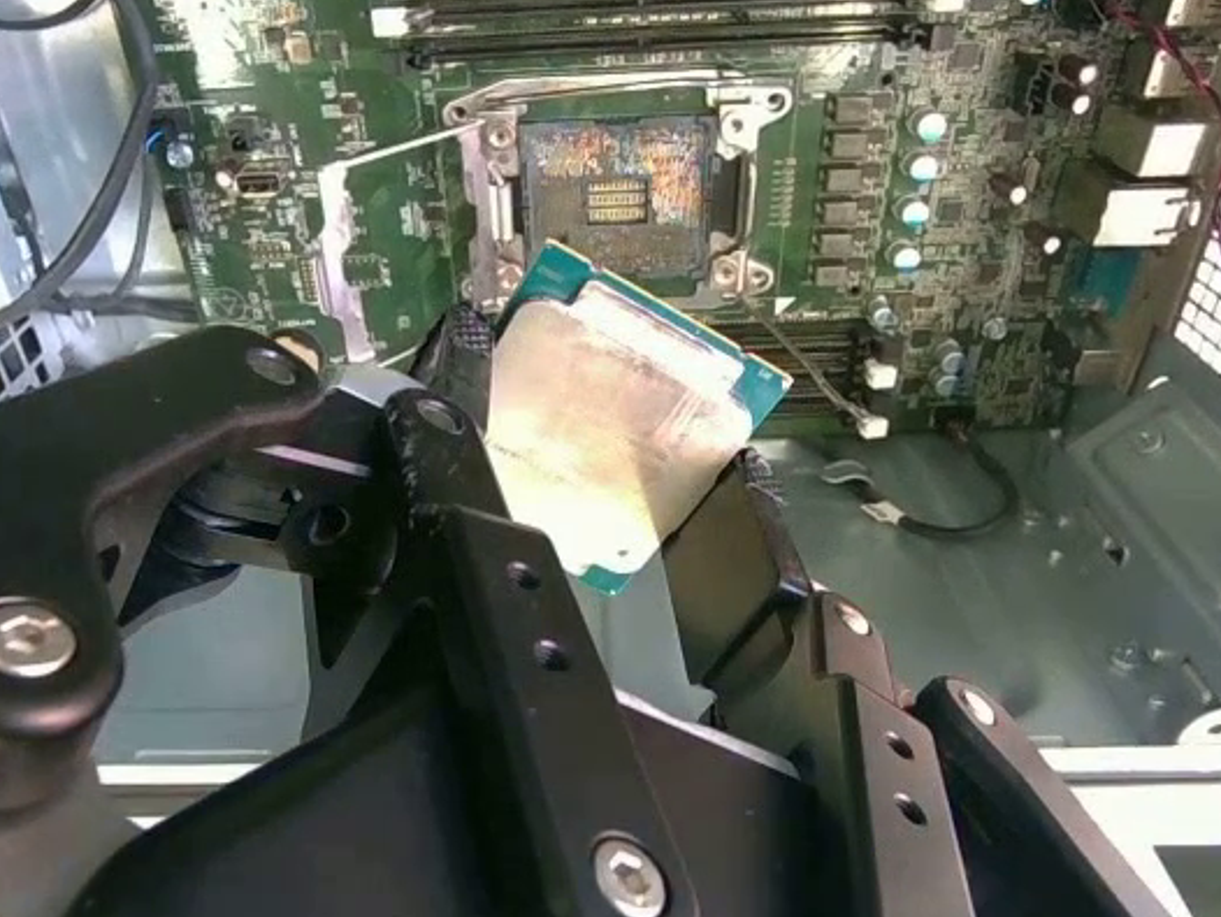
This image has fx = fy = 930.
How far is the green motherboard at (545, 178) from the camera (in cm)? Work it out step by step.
Physical size: about 30.1 cm
Endpoints: (165, 178), (1189, 178)
Size in pixels = 1189 - 165 = 1024 px
Depth = focal length * physical size / size in pixels = 930 * 30.1 / 1024 = 27.3 cm
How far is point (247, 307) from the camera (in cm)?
31.3
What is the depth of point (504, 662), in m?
0.076
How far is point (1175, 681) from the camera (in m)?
0.224
